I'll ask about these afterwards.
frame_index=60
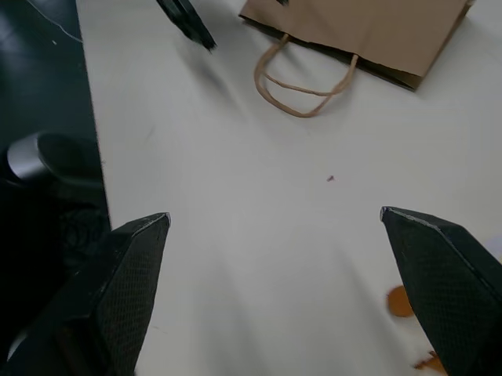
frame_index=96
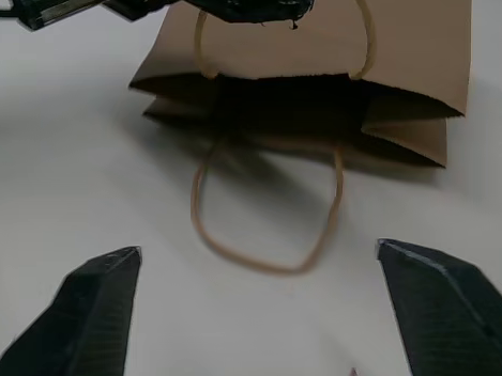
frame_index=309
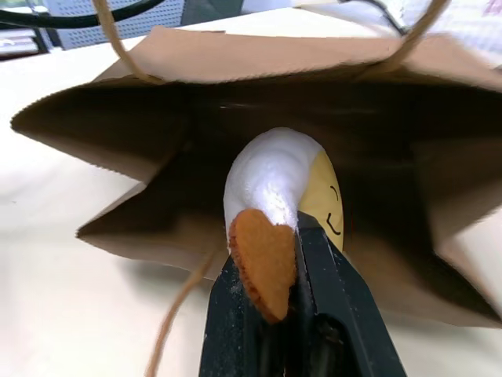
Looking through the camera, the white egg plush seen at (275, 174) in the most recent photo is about 90 millimeters away.
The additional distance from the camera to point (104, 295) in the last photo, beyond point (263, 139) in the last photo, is 45 millimeters.
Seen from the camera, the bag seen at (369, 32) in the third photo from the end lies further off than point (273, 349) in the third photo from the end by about 104 millimeters.
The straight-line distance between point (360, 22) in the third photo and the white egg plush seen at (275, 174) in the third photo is 611 millimeters.
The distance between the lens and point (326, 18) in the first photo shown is 291 millimeters.
